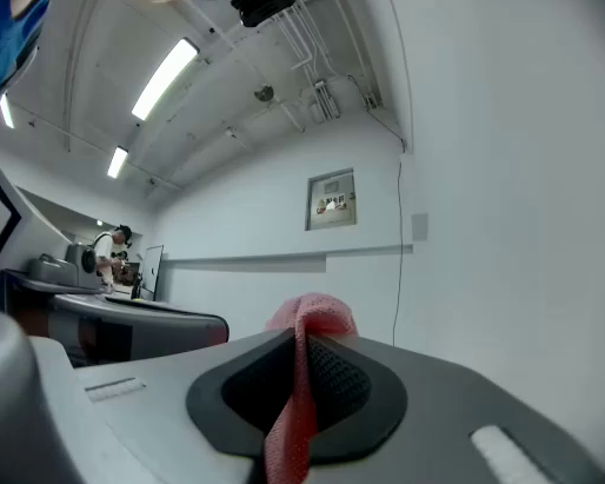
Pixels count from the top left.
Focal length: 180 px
Who's farther from the camera here, pixel (379, 93) or pixel (185, 174)? Return JSON.
=> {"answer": "pixel (185, 174)"}
Does pixel (346, 185) or pixel (188, 168) sit farther from the camera? Return JSON.
=> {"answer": "pixel (188, 168)"}
Find the depth of pixel (157, 124). Answer in feet. Return JSON.
=> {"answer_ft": 6.5}
Is pixel (227, 115) in excess of 3 ft from the lens? Return JSON.
=> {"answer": true}
